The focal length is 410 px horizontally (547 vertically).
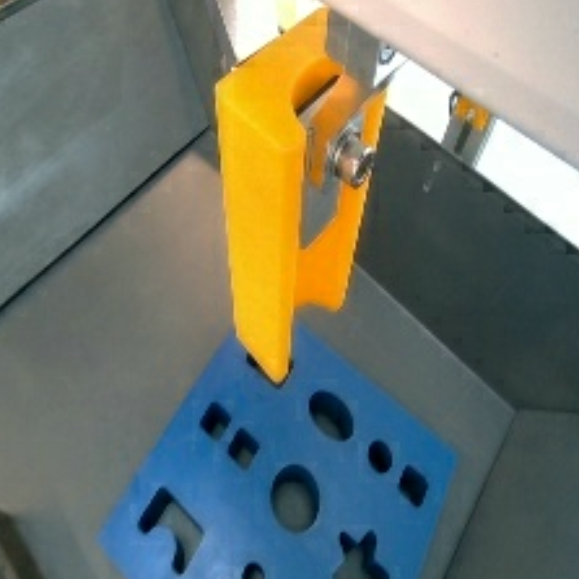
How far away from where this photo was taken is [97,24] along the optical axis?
0.498 meters

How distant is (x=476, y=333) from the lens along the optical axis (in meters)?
0.451

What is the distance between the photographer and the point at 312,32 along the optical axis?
0.414 ft

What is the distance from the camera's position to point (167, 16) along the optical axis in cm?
54.8

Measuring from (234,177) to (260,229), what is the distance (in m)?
0.015

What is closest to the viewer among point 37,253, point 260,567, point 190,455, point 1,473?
point 260,567

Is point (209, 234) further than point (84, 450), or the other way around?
point (209, 234)

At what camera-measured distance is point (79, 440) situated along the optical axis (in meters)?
0.408

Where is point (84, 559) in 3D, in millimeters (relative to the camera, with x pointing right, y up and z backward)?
(-190, -188, -367)

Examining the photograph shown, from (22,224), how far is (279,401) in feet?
1.141

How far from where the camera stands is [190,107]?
1.901 ft

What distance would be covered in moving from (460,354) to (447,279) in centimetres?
7.2

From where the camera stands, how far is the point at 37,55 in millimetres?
464

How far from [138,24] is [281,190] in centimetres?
52.0

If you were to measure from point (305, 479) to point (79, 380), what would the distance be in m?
0.257

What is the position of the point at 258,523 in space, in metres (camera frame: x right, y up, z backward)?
(-0.027, -0.149, -0.345)

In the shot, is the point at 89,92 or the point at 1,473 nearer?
the point at 1,473

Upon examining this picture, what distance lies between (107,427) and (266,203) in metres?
0.368

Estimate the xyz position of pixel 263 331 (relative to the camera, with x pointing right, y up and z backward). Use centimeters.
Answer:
(-1.1, -1.3, -17.3)

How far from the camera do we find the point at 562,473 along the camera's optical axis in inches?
15.00

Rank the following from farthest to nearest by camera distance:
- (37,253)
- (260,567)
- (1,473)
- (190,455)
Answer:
1. (37,253)
2. (1,473)
3. (190,455)
4. (260,567)

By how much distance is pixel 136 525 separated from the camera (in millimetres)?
337

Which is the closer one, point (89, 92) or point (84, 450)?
point (84, 450)
